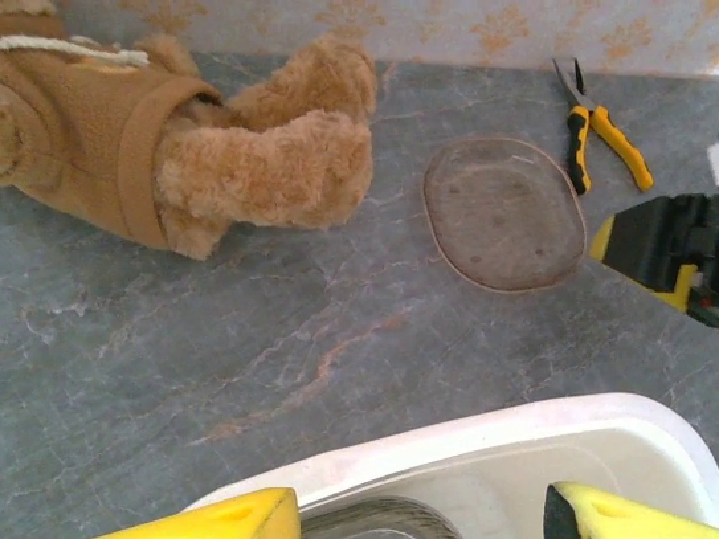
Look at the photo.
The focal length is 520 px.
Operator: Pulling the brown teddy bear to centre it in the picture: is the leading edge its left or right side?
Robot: right
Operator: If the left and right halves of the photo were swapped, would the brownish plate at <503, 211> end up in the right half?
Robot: no
